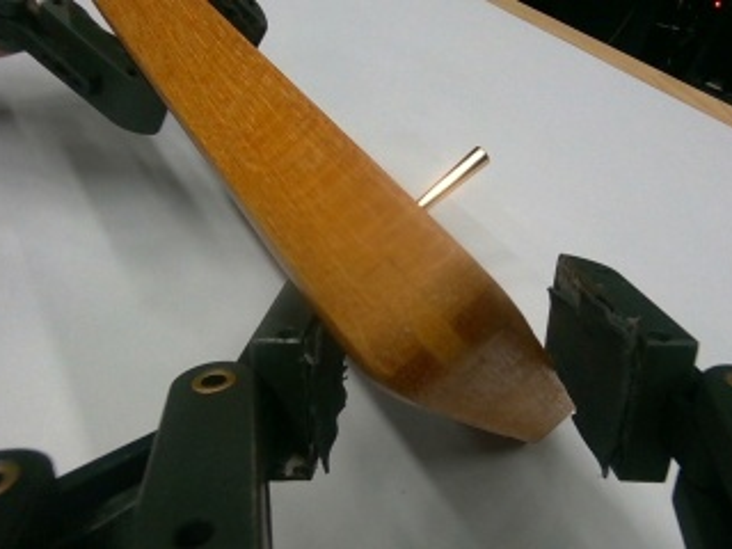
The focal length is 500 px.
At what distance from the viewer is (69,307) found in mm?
182

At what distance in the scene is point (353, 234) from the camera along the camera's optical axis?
3.18 inches

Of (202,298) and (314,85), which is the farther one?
(314,85)

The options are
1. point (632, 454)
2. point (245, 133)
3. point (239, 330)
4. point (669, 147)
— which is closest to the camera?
point (632, 454)

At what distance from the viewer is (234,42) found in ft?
0.36

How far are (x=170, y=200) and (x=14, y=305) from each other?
0.07m

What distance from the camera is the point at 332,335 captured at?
81 millimetres

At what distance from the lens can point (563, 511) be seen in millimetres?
142

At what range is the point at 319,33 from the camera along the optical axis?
37.2cm

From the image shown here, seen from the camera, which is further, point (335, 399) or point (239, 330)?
point (239, 330)

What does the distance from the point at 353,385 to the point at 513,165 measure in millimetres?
163

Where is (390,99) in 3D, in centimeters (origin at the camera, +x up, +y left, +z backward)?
(10.9, -1.6, -30.9)

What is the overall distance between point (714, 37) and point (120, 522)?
6.210 feet

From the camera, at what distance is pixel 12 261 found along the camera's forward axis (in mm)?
195

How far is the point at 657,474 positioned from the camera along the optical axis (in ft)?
0.24

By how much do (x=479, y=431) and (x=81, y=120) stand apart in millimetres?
249

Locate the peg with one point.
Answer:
(454, 177)

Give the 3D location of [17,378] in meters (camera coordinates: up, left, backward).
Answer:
(-0.033, 0.108, -0.162)
